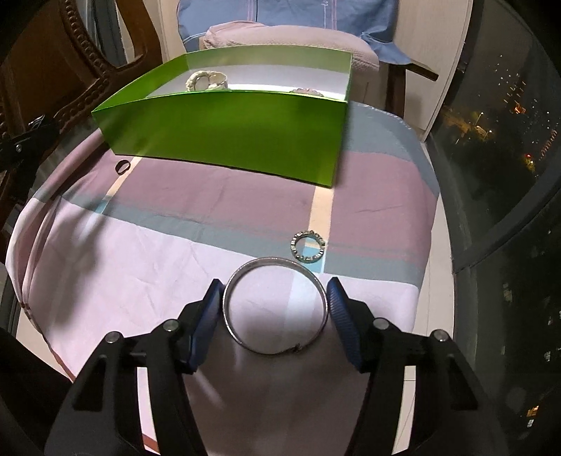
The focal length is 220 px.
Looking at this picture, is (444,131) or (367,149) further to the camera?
(444,131)

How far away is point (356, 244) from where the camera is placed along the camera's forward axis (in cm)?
13.8

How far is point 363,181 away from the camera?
0.167 meters

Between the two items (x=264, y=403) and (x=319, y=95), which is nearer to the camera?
(x=264, y=403)

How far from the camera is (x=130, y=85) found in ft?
0.615

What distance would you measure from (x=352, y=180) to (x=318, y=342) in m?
0.126

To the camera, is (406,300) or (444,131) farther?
(444,131)

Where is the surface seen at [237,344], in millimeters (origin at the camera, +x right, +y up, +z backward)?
(-22, -65, -107)

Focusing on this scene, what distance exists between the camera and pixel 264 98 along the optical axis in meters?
0.115

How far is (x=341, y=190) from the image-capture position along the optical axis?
16.4 centimetres

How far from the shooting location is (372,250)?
0.135 m

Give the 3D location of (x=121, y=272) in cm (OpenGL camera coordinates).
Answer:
(-11.7, -3.3, -12.9)

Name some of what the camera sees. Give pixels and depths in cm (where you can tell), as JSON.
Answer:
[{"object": "small dark ring", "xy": [121, 166]}, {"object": "box", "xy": [224, 137], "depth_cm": 15.2}, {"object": "small studded ring", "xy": [308, 245]}, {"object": "silver bangle", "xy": [276, 309]}]

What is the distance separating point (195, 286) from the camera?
0.125 metres

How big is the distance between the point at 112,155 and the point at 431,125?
1.300 metres

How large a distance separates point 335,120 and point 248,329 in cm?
13.2

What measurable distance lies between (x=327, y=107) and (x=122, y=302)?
0.185m

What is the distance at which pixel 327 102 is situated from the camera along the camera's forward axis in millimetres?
107
